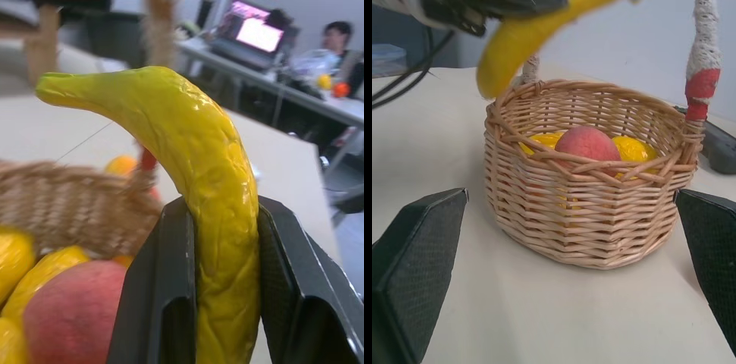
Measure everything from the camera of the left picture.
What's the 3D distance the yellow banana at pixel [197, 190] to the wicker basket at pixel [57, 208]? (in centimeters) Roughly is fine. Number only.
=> 20
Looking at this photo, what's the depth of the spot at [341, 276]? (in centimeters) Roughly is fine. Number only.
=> 6
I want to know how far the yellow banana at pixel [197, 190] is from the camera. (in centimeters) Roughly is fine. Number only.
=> 8
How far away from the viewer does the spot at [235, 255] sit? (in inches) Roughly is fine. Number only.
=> 3
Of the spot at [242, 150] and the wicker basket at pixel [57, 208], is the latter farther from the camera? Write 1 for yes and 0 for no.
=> 1
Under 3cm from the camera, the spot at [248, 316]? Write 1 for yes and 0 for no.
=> 0
